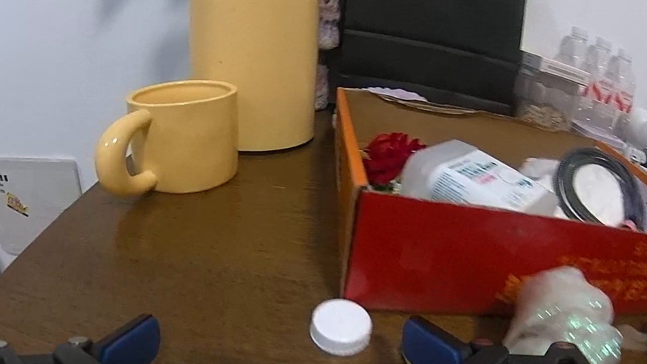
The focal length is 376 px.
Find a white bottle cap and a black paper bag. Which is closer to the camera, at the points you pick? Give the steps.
White bottle cap: pixel (341, 326), depth ≈ 17.1 cm
Black paper bag: pixel (433, 2), depth ≈ 40.0 cm
Comparison: 17.1 < 40.0
Closer to the camera: white bottle cap
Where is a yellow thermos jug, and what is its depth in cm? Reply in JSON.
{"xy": [253, 22], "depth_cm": 30.5}
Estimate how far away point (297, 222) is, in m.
0.27
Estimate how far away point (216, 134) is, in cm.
28.6
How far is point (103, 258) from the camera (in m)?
0.22
